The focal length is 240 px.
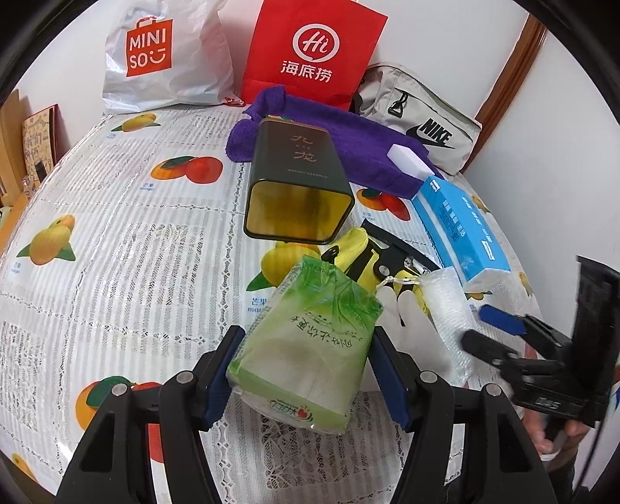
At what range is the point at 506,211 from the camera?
526mm

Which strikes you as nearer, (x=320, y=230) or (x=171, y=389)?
(x=171, y=389)

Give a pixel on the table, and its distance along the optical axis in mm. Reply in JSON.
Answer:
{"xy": [116, 271], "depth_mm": 140}

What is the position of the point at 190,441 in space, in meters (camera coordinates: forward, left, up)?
(0.045, 0.030, -0.045)

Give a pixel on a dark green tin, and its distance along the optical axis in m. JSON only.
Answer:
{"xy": [298, 186], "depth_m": 0.159}

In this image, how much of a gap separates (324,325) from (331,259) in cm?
8.7

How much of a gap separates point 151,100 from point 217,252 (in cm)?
33.9

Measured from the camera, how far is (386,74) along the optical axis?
13.80 inches

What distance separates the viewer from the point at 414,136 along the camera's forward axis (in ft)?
1.389

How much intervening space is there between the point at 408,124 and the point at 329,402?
0.529 metres

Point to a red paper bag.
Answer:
[314, 50]

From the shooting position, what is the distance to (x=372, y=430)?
0.444 feet

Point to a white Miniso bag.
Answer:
[163,58]

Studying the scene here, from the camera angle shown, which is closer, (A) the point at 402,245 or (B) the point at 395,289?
(B) the point at 395,289

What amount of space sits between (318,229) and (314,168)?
0.173 feet

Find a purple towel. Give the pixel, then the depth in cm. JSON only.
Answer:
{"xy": [349, 132], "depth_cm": 39.8}

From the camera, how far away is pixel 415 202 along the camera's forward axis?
312 millimetres

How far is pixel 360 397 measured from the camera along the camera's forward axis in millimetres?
148

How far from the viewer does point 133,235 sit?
6.39 inches

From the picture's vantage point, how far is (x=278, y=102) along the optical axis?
1.137 feet

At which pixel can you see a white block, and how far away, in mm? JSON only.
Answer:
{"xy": [411, 159], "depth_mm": 344}

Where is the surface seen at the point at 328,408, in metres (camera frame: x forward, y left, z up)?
(0.076, -0.008, -0.050)

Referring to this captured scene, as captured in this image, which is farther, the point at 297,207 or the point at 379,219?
the point at 379,219
